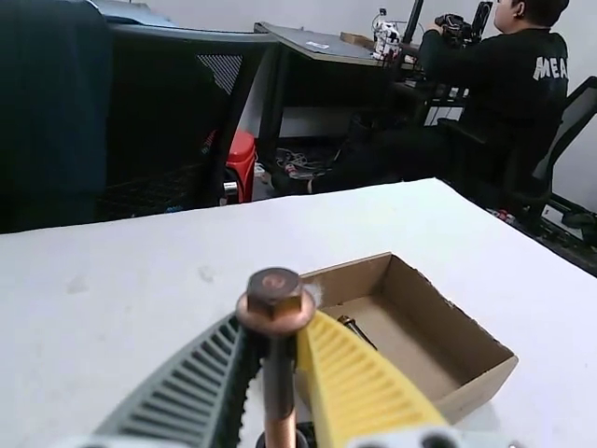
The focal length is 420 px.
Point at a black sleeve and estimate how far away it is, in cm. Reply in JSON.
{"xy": [467, 67], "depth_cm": 149.8}
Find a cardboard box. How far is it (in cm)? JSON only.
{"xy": [459, 366], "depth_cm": 37.7}
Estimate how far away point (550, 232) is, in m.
2.339
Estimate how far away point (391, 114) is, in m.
1.961
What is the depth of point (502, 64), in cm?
141.3
